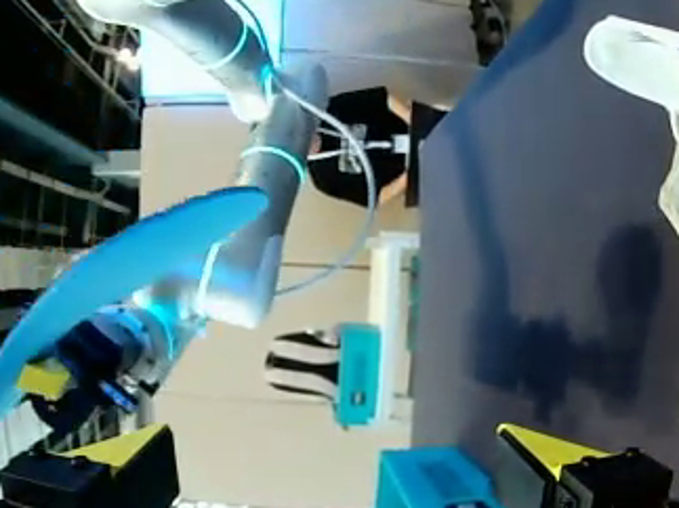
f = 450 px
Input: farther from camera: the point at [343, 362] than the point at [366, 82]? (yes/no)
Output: No
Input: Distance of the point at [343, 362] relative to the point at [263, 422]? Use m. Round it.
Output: 1.0 meters
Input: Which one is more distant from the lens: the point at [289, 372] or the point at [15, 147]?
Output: The point at [15, 147]
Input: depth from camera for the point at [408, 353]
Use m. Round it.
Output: 1.9 meters
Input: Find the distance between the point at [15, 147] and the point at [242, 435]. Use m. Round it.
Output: 4.7 meters
